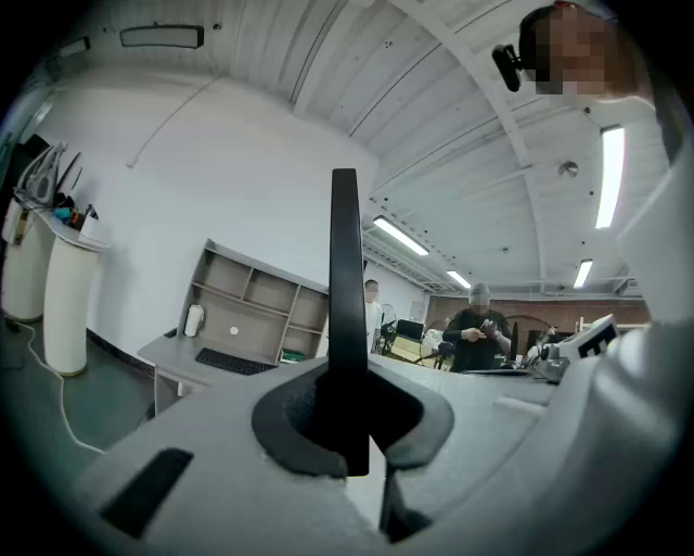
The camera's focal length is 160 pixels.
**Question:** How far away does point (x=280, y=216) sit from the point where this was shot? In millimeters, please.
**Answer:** 1097 mm

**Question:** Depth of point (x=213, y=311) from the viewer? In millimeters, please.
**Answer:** 859 mm

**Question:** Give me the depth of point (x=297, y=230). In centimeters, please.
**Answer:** 115.8 cm

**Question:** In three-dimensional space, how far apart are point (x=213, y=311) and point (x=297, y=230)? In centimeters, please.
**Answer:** 79.9 cm

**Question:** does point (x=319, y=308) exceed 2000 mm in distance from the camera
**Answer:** no

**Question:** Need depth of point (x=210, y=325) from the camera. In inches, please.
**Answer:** 33.3 in

